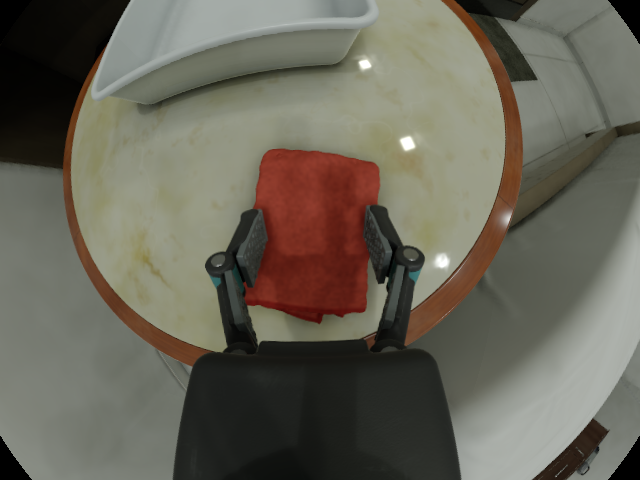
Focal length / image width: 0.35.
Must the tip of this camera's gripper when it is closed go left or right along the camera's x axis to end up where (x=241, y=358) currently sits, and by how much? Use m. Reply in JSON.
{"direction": "left", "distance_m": 0.018}

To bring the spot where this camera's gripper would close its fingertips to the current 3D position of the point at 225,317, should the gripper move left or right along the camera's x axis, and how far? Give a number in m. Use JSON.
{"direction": "left", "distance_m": 0.035}

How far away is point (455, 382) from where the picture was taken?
0.574 ft

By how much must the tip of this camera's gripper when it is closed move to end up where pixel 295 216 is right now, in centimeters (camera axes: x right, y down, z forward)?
(-1.4, -1.2, 2.3)

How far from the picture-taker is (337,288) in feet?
0.535

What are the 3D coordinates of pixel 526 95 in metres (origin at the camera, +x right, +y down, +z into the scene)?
(1.091, -0.764, 0.653)

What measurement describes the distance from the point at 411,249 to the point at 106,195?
0.972ft

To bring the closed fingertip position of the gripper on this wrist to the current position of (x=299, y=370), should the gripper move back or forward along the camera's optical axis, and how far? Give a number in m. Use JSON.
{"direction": "back", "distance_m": 0.087}

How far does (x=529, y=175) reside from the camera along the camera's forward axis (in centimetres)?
53.2

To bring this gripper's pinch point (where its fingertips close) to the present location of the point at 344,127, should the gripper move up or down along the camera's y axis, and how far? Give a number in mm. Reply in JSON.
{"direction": "up", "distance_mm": 86}

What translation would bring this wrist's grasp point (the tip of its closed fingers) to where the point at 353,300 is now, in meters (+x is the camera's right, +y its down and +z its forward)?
(0.028, 0.050, 0.028)

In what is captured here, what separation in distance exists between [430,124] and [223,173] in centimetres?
18.3

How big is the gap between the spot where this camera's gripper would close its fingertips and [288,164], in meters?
0.053

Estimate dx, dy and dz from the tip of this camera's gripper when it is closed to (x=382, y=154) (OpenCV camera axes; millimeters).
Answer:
(54, -64, 32)

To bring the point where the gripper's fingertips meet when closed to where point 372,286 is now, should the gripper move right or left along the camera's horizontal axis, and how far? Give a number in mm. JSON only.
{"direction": "right", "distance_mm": 46}

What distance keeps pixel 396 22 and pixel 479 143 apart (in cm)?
15.8

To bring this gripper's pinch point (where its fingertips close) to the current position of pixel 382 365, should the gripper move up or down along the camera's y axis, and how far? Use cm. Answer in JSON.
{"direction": "down", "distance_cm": 3.6}

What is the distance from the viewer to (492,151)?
0.547 feet

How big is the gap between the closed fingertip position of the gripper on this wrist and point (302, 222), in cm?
2.6

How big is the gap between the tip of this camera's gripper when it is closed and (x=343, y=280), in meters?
0.049
